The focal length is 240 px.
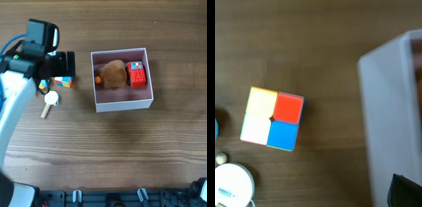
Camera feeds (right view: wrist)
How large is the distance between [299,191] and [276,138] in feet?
0.286

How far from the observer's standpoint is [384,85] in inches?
9.22

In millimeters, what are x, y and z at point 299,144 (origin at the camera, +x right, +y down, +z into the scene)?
(-22, 46, 269)

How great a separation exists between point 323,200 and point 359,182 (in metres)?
0.046

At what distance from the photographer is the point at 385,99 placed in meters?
0.235

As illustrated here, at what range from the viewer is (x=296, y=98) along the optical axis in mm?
220

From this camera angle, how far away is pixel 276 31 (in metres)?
0.268

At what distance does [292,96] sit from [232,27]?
11.5cm

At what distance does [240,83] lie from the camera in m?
0.258

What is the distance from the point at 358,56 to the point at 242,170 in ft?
0.595

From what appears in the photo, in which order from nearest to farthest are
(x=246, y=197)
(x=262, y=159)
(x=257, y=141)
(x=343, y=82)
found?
1. (x=257, y=141)
2. (x=246, y=197)
3. (x=262, y=159)
4. (x=343, y=82)

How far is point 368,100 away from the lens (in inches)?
10.83

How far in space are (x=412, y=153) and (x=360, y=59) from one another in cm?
12.6

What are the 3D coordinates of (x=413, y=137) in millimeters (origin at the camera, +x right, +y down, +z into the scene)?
(72, 26, 199)

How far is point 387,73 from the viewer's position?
227mm

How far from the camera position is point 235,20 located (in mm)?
259

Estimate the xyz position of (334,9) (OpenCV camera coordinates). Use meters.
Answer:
(0.017, -0.110, 0.283)

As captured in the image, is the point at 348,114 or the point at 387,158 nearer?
the point at 387,158

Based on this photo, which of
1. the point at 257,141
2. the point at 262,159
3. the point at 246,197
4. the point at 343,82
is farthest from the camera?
the point at 343,82

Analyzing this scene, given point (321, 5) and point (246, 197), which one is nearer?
point (246, 197)

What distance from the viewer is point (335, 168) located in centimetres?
27.7

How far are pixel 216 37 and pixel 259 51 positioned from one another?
5.2 centimetres

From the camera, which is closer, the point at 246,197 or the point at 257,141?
the point at 257,141
